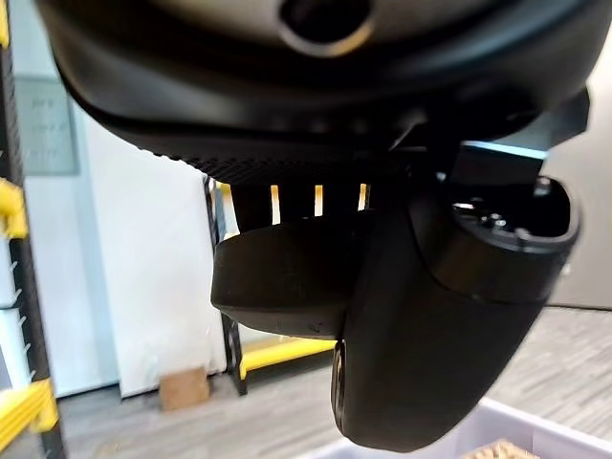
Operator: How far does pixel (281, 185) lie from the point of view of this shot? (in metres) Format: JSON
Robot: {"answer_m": 0.099}
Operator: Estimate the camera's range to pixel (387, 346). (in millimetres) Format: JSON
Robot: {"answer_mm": 70}
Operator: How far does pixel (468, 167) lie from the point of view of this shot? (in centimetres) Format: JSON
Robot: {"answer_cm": 5.9}
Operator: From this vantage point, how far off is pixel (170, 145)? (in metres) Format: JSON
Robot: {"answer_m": 0.063}
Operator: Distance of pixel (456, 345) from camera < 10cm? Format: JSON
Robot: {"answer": true}
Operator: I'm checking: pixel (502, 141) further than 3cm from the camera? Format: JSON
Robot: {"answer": true}
